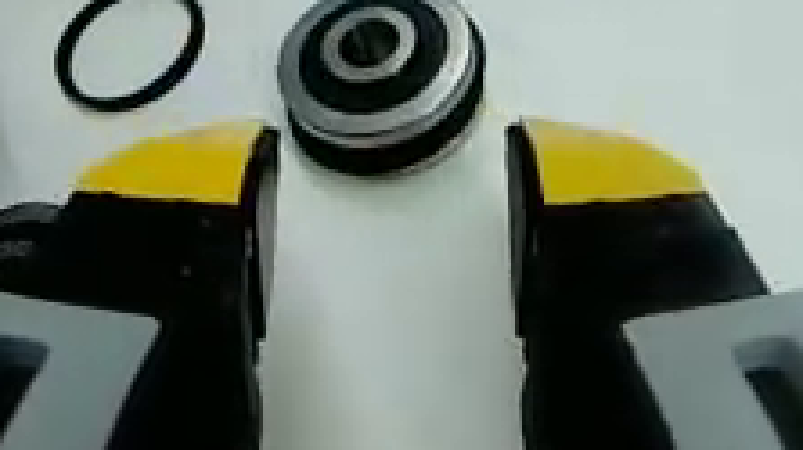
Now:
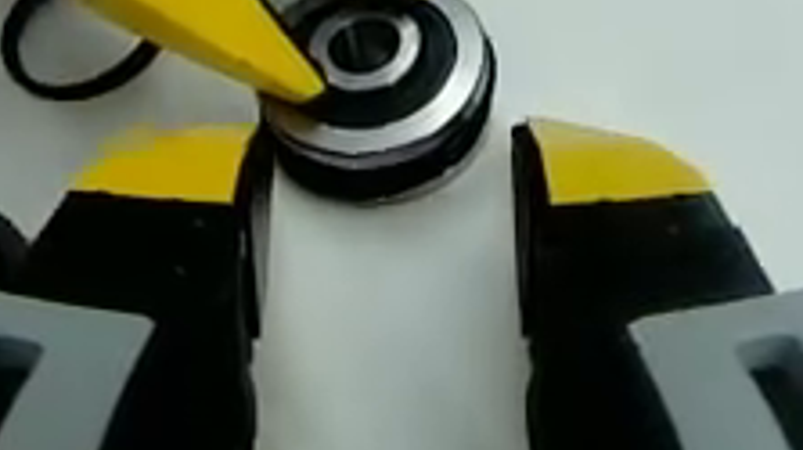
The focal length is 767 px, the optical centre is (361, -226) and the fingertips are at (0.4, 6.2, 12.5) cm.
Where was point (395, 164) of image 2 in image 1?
[397, 143]
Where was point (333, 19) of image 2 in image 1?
[344, 21]
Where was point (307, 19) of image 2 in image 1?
[322, 22]
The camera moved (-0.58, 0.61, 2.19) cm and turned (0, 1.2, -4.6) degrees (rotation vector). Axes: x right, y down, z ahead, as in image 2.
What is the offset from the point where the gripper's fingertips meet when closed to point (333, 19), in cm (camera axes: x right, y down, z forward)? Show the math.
In image 1: (344, 21)
Lens distortion: small
With the camera's turn undone = (344, 21) rotated by (0, -1.2, 4.6) degrees = (308, 18)
Parallax in x = 308 - 333 = -25 px
Pixels from centre = 308 - 361 = -53 px
Depth = (focal length * move right - pixels from centre * move ahead) / parallax = (767 * (-0.58) - (-53) * 2.19) / (-25) = (-444.86 - (-116.07)) / (-25) = -328.79 / (-25) = 13.2 cm
Right of the camera ~ -0.5 cm
Down from the camera ~ 4.4 cm
From the fingertips = (right, down, depth) - fingertips = (-0.5, 4.4, 13.2) - (0.4, 6.2, 12.5) = (-0.9, -1.8, 0.7) cm
Between the fingers? maybe
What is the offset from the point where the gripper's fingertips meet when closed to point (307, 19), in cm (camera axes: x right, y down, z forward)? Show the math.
In image 1: (322, 22)
Lens distortion: small
With the camera's turn undone = (322, 22) rotated by (0, -1.2, 4.6) degrees = (286, 18)
Parallax in x = 286 - 307 = -21 px
Pixels from centre = 286 - 361 = -75 px
Depth = (focal length * move right - pixels from centre * move ahead) / parallax = (767 * (-0.58) - (-75) * 2.19) / (-21) = (-444.86 - (-164.25)) / (-21) = -280.61 / (-21) = 13.4 cm
Right of the camera ~ -1.0 cm
Down from the camera ~ 4.5 cm
From the fingertips = (right, down, depth) - fingertips = (-1.0, 4.5, 13.4) - (0.4, 6.2, 12.5) = (-1.4, -1.7, 0.9) cm
Between the fingers? maybe
